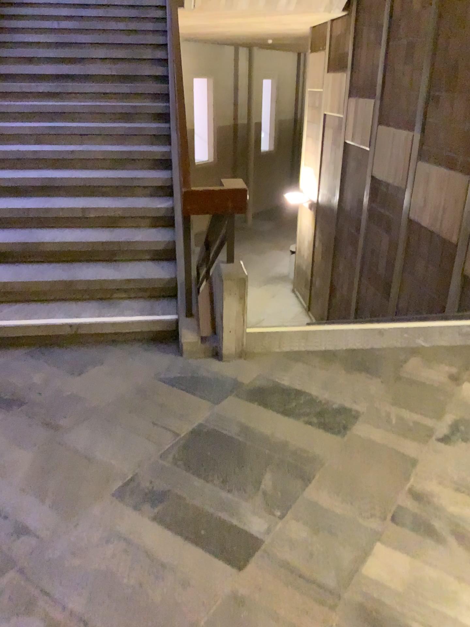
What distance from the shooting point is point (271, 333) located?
317cm

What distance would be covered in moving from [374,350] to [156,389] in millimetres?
1304

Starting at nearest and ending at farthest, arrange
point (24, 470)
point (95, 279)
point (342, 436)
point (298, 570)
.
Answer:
point (298, 570) → point (24, 470) → point (342, 436) → point (95, 279)

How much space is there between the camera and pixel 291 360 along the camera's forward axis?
2.95 metres

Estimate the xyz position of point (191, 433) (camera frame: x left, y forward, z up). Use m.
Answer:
(0.19, 2.30, -0.56)

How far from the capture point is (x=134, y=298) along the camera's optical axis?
3295mm

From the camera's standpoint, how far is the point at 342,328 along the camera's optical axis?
132 inches

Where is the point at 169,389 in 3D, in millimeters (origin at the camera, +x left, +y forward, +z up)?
(327, 2635, -416)

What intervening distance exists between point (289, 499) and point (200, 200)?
145 centimetres

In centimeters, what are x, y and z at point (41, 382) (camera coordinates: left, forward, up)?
(99, 269, -39)

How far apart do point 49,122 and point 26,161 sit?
1.68 ft

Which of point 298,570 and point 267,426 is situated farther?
point 267,426

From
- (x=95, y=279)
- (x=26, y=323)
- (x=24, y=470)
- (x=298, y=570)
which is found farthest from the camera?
(x=95, y=279)

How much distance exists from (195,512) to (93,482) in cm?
43

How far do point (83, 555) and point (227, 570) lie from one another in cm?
47

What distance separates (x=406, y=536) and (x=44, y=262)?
269cm

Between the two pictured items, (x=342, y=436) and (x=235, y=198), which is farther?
(x=235, y=198)

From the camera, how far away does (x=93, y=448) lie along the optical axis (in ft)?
7.21

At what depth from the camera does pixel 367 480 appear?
6.70 feet

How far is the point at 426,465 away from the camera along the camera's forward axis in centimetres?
213

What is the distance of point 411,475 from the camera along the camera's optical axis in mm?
2074

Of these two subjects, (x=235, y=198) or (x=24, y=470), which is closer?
(x=24, y=470)

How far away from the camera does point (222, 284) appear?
2740 mm
